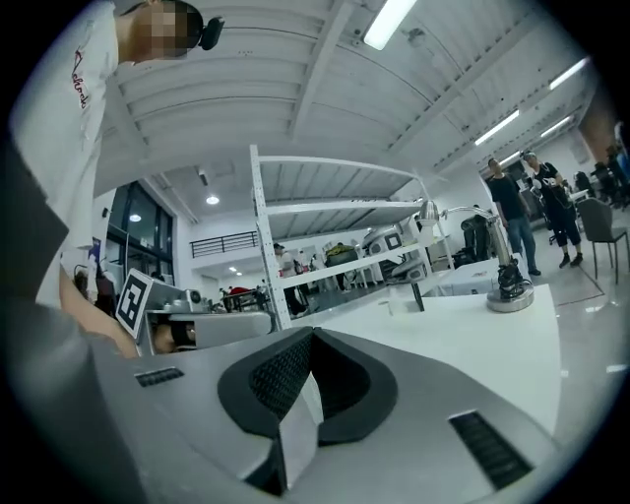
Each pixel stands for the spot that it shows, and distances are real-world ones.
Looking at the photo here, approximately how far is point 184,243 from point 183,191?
8.349 feet

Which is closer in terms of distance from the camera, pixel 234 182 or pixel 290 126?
pixel 290 126

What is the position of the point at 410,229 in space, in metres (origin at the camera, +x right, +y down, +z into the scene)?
(1.370, -0.311, 1.906)

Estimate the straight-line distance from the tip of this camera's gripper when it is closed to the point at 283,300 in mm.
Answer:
657

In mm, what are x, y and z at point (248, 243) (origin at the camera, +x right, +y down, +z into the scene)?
(-3021, -358, 6396)

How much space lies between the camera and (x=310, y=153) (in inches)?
85.20

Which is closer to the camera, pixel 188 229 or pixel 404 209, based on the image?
pixel 404 209

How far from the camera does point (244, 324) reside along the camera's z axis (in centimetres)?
12.2

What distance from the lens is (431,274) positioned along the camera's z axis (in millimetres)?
1531

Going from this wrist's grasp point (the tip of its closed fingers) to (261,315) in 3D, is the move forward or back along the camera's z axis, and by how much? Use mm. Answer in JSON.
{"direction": "forward", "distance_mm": 25}

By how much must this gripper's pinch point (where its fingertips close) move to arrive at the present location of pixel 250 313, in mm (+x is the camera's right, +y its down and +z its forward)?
(-55, 6, 23)

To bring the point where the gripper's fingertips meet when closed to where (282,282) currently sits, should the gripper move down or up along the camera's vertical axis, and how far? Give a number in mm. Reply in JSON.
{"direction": "down", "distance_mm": 102}

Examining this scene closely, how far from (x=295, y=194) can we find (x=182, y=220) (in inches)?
266.08

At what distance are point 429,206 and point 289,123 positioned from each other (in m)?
2.071

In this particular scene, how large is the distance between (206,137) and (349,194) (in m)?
1.981

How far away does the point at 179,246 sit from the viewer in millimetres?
4909

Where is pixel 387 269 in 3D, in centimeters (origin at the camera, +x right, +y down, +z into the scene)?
(204.1, 50.2, 395.6)

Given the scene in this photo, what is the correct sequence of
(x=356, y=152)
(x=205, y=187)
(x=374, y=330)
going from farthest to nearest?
1. (x=205, y=187)
2. (x=356, y=152)
3. (x=374, y=330)

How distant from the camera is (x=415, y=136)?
6.067ft

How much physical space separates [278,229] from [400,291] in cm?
121.3

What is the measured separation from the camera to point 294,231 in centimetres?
133.0

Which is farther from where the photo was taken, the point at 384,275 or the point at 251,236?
the point at 251,236

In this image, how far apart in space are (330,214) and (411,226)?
4.954ft

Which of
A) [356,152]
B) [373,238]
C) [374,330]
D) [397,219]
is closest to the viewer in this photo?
[374,330]

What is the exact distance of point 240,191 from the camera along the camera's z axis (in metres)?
4.939

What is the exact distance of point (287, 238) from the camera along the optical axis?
1.431 metres

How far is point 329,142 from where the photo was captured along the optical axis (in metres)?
2.023
